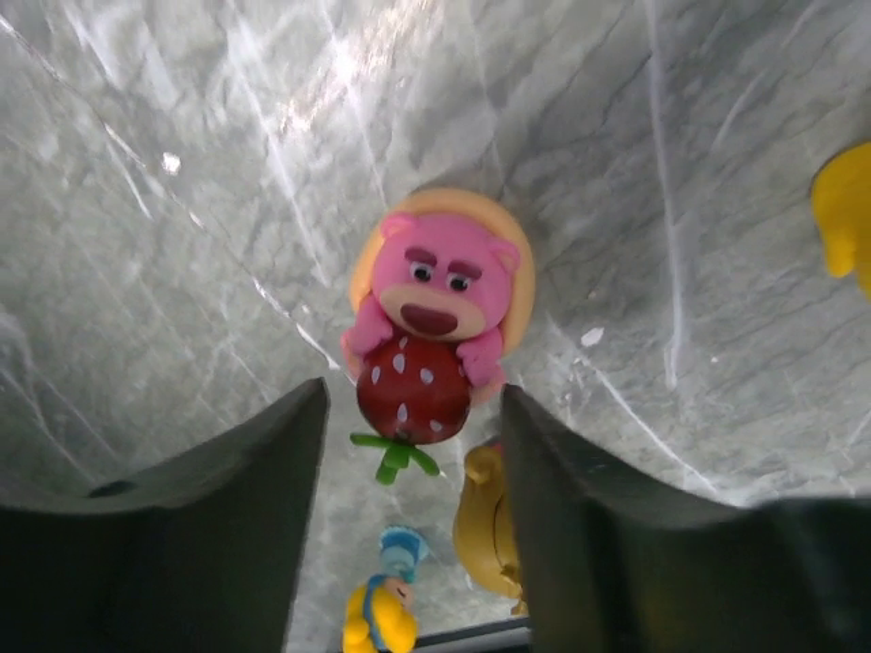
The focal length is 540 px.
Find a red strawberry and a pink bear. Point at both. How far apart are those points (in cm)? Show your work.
Red strawberry: at (413, 384), depth ≈ 13.0 cm
Pink bear: at (442, 272), depth ≈ 12.8 cm
Offset across the image ≈ 2.8 cm
Depth offset = 13.0 - 12.8 = 0.2 cm
Total distance = √(offset across the image² + depth offset²) = √(2.8² + 0.2²) = 2.8 cm
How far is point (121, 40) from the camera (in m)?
0.146
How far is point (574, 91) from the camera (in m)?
0.132
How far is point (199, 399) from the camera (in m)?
0.224
